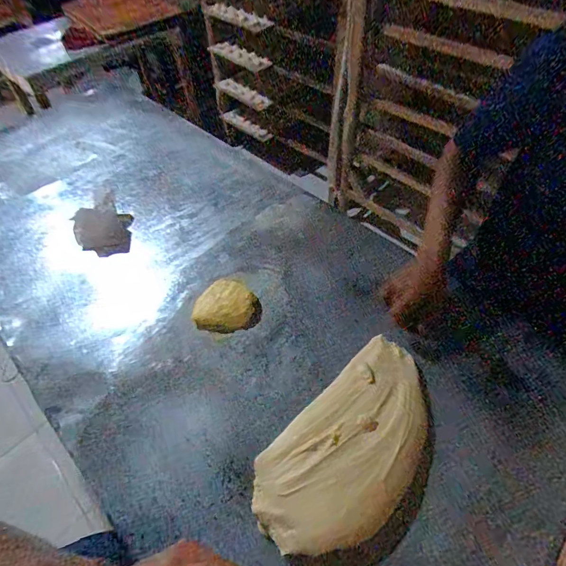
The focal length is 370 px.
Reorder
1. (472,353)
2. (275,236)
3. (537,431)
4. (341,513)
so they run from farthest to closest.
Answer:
(275,236), (472,353), (537,431), (341,513)

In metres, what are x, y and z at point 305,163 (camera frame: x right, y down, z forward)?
(0.089, -0.463, 1.414)

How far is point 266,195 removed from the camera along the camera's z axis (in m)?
0.868

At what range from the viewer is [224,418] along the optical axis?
53.5cm

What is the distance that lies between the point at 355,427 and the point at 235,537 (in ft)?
0.646

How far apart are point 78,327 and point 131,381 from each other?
0.171 metres

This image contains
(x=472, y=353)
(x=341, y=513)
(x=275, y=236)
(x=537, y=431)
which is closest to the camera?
(x=341, y=513)

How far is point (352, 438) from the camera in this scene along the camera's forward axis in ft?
1.578

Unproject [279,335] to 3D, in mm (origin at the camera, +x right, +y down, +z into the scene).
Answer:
(-5, 89, 622)

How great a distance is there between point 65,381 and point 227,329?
269 mm

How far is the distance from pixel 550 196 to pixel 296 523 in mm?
535

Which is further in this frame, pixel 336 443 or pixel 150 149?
pixel 150 149

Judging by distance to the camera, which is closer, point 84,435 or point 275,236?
point 84,435

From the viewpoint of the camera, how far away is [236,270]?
69.4 cm

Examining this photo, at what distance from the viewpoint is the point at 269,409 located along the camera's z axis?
1.777ft

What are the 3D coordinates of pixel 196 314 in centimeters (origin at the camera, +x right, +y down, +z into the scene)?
(-14.9, 5.3, 63.0)

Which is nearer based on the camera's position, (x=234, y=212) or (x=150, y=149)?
(x=234, y=212)

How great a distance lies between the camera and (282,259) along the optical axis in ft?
2.363

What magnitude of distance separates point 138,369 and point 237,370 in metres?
0.160

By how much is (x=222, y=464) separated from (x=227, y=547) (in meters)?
0.094

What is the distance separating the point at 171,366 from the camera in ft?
1.936

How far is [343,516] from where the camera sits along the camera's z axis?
17.04 inches

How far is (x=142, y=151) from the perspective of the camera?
100.7 centimetres
